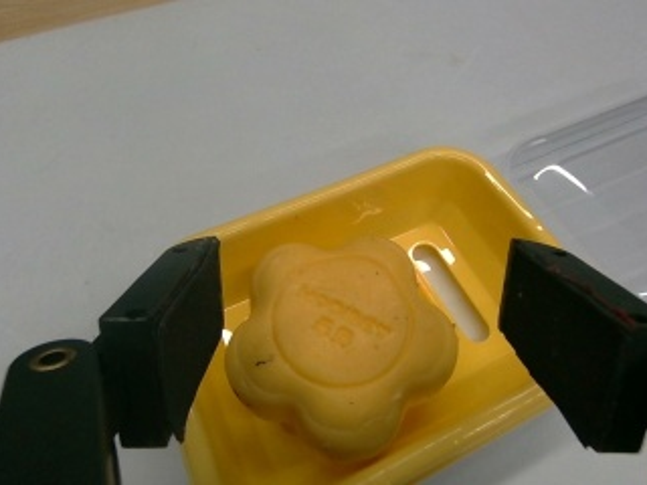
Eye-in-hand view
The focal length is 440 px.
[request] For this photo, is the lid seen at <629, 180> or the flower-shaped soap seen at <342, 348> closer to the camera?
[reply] Should be the flower-shaped soap.
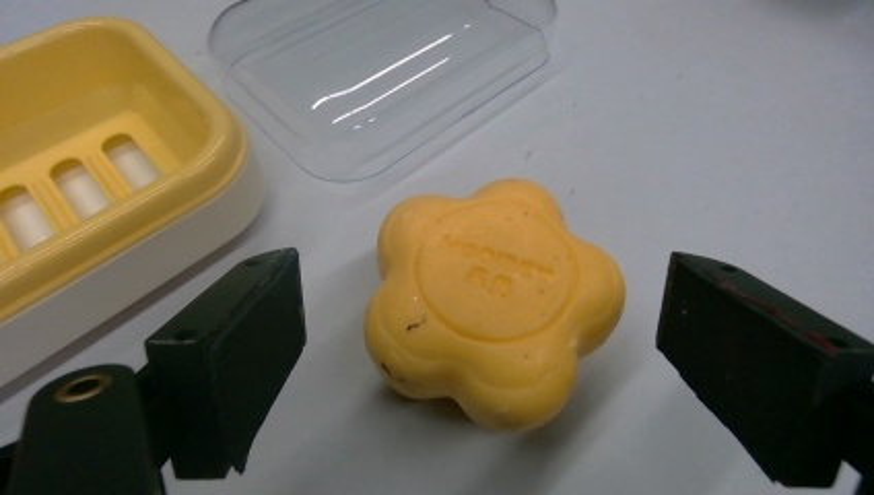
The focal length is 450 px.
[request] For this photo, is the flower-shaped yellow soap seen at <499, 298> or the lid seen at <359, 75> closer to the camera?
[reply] Should be the flower-shaped yellow soap.
